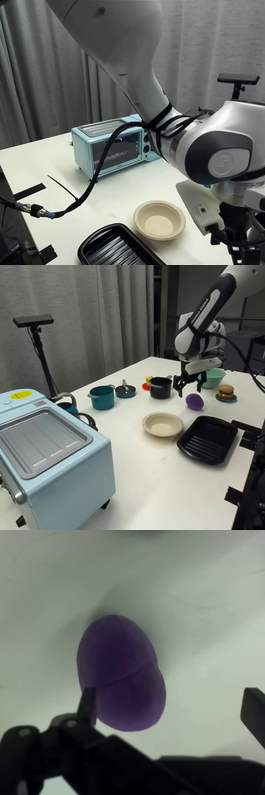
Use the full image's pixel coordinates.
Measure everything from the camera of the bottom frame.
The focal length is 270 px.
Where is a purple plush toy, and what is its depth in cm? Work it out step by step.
Position in the image: (122, 674)
Edges: (100, 617), (137, 731)
Span in pixels = sqrt((137 - 100)**2 + (731 - 617)**2) = 120 px
Real span ~ 8.5 cm
Distance = focal length * real span / span in pixels = 270 * 8.5 / 120 = 19.1 cm
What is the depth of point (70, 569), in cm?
21.6
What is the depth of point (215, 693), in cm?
24.0
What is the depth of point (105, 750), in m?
0.092
